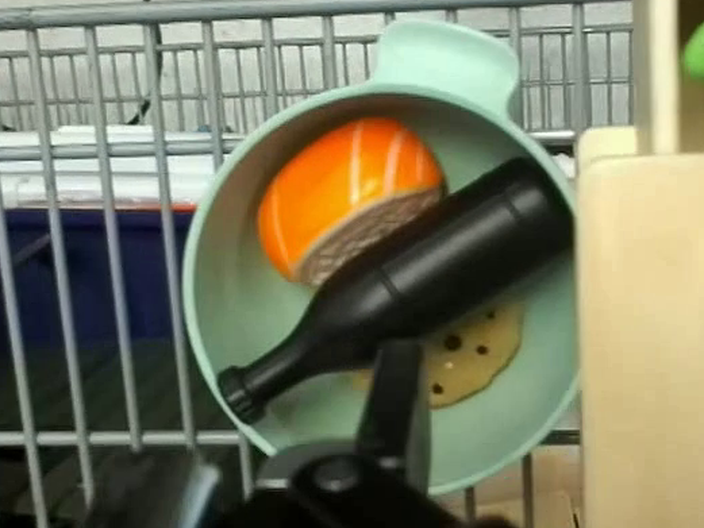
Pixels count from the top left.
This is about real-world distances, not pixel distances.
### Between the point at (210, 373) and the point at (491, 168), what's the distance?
Straight line: 10.0 centimeters.

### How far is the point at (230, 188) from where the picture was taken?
Its depth is about 28.8 centimeters.

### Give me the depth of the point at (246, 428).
Estimated at 29.3 centimeters.

